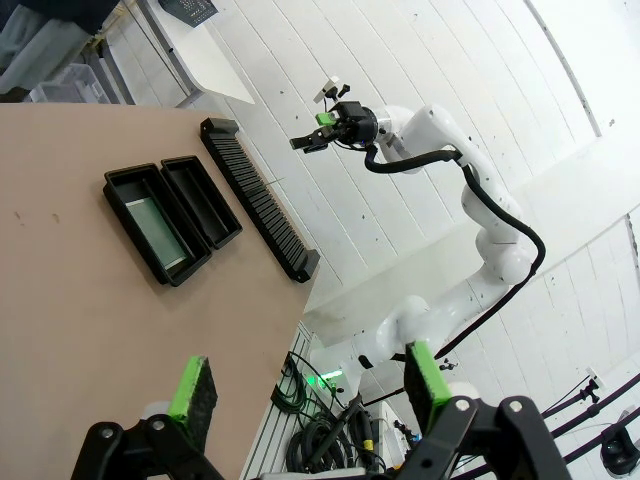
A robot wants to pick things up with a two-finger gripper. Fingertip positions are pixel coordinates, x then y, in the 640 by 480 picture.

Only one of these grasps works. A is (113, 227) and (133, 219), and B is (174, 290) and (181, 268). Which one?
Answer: A

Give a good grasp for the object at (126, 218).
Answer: [[168, 265], [187, 292]]

